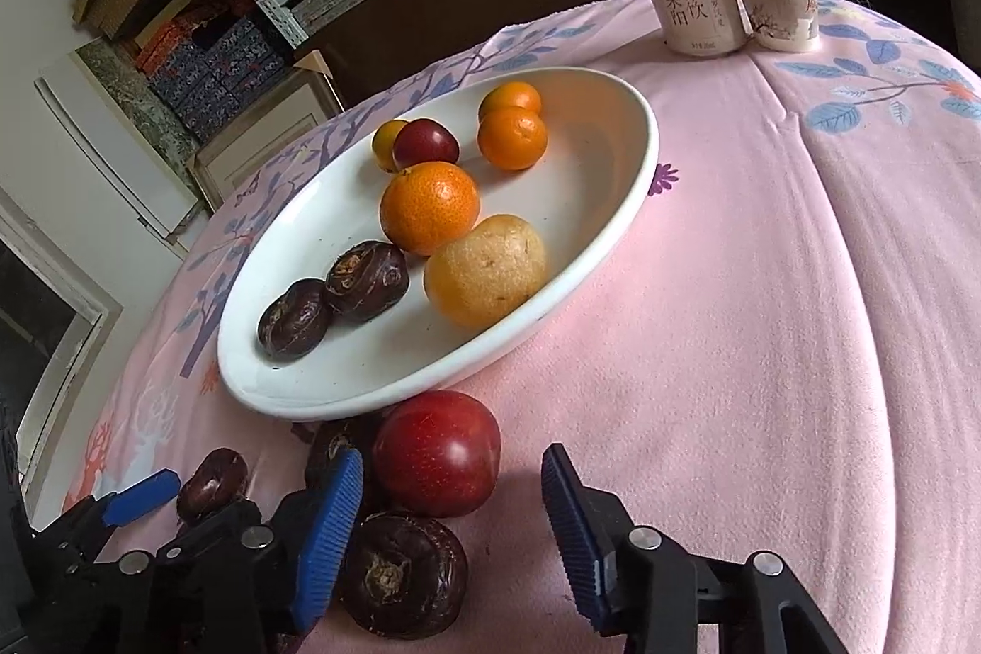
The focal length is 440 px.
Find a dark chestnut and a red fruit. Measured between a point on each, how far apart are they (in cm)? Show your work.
Dark chestnut: pixel (405, 574), depth: about 10.8 cm
Red fruit: pixel (437, 453), depth: about 11.4 cm
Difference across the image: about 3.5 cm
Depth difference = 11.4 - 10.8 = 0.6 cm
Straight-line distance = sqrt(difference across the image^2 + depth difference^2) = sqrt(3.5^2 + 0.6^2) = 3.6 cm
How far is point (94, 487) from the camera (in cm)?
29.3
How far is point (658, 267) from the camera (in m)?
0.15
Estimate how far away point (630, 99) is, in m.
0.17
